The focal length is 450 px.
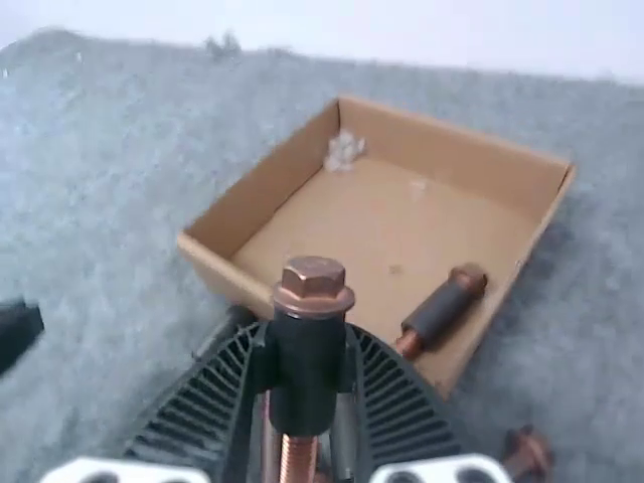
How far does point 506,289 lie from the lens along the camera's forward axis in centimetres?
20.4

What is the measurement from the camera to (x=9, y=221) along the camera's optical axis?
34.5cm

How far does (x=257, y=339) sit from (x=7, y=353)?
0.332 feet

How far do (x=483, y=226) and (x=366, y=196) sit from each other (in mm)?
77

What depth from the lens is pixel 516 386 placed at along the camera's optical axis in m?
0.211

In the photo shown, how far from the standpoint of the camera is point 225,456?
0.078 m

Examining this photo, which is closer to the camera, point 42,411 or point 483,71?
point 42,411

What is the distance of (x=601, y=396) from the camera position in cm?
20.3

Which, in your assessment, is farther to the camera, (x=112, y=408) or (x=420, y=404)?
(x=112, y=408)

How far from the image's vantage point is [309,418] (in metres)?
0.114

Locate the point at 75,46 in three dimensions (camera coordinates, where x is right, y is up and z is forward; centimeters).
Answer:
(-31.6, 24.1, 55.9)

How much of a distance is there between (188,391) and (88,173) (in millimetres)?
339

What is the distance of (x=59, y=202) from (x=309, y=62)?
0.833 feet

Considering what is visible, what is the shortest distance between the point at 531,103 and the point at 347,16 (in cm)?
18.0

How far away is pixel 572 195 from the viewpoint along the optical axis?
28.3 centimetres

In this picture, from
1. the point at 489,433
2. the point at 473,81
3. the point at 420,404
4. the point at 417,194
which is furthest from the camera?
the point at 473,81

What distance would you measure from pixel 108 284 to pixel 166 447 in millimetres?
238

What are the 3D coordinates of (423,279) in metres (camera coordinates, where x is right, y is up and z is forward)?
(0.051, -0.021, 0.255)

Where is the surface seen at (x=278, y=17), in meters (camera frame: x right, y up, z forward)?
(-0.052, 0.217, 0.440)

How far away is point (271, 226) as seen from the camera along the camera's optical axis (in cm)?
29.6

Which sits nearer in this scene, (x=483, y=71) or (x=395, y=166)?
(x=395, y=166)

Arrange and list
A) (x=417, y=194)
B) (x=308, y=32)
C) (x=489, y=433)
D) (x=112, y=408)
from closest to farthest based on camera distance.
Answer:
(x=489, y=433) < (x=112, y=408) < (x=417, y=194) < (x=308, y=32)

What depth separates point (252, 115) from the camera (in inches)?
15.54
